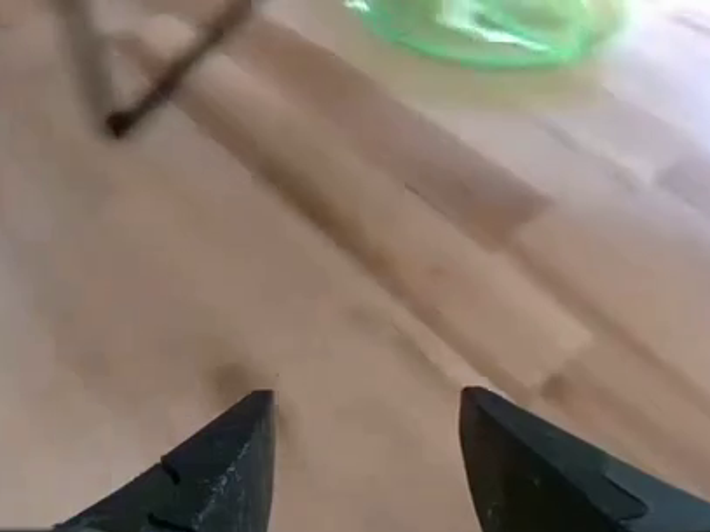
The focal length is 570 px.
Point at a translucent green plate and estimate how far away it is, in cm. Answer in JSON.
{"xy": [491, 27], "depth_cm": 31.4}
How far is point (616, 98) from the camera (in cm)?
27.8
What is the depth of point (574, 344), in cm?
19.5
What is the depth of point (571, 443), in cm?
8.0
